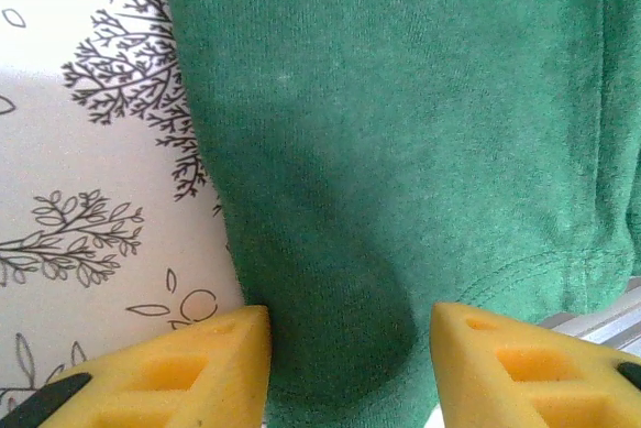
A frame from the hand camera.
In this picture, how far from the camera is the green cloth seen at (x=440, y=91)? 10.1 centimetres
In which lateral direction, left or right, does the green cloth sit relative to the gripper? Right
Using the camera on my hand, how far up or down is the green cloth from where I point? Up: 4.3 centimetres
